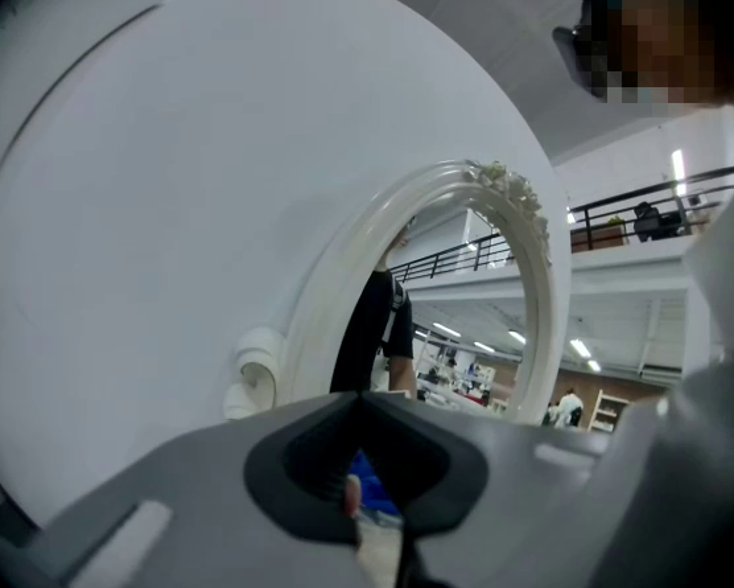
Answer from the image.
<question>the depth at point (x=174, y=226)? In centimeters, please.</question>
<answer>15.7 cm</answer>
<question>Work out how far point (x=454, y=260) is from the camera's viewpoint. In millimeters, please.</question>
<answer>3741 mm</answer>
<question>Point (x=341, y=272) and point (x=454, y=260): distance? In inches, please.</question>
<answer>157.9 in</answer>
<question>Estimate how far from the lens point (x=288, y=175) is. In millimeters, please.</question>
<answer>195 mm</answer>
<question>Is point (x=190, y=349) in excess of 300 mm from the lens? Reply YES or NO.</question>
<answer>NO</answer>
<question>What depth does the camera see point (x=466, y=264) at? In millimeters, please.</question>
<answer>3495 mm</answer>
